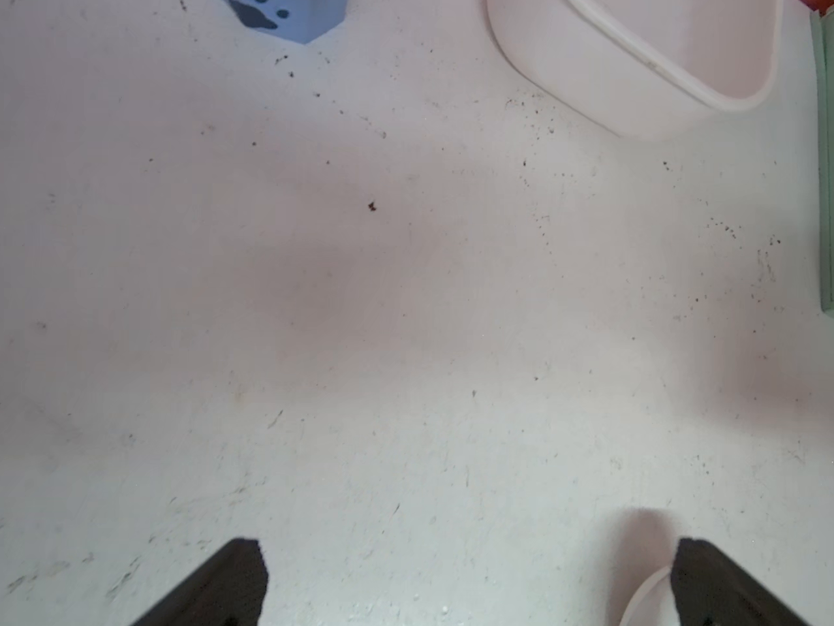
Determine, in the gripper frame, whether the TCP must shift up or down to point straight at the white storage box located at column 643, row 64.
up

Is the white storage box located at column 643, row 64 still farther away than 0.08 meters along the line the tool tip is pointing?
yes

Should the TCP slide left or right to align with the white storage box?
right

